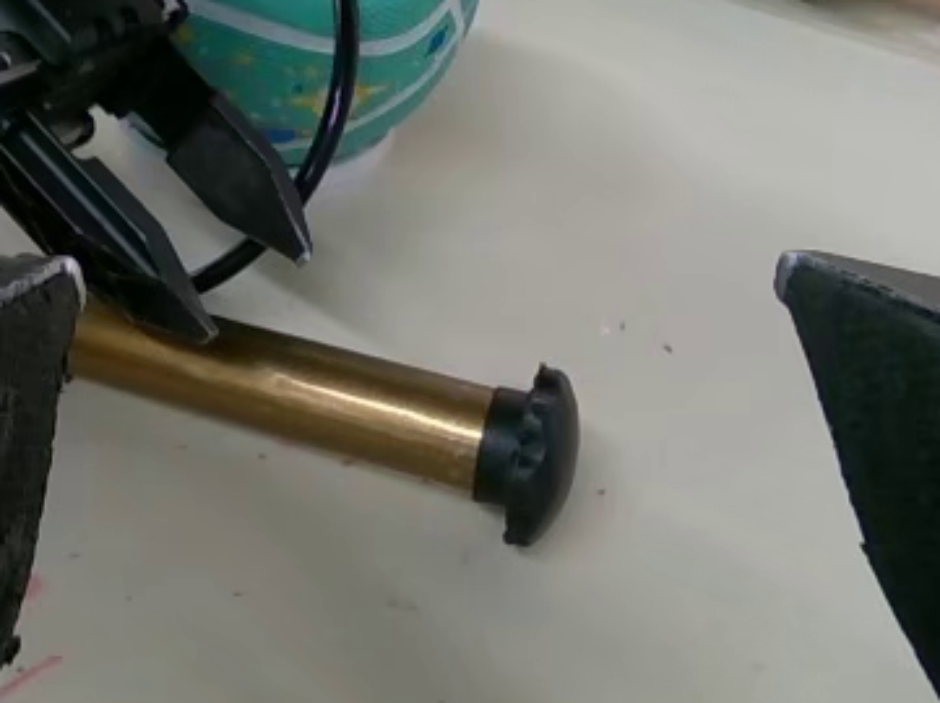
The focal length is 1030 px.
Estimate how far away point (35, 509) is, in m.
0.090
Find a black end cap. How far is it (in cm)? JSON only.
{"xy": [532, 433], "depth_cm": 26.0}
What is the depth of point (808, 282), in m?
0.098
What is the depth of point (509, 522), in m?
0.264
